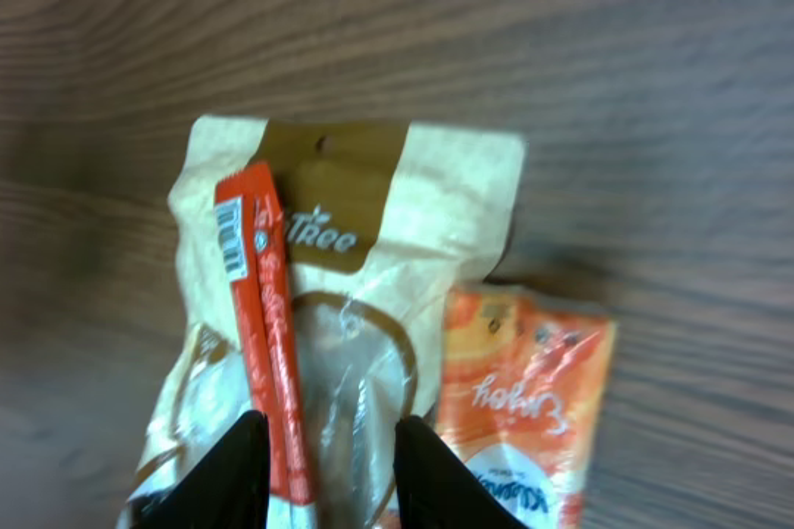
Query: The orange packet within 4cm of the fingers' ends? Return a boolean.
Result: False
Query: Would the tool's pointing direction hit within 1cm of the pouch? Return a boolean.
Result: False
Query: The red stick: how far in front of the fingers, along the direction the hand points?
Result: 8.2cm.
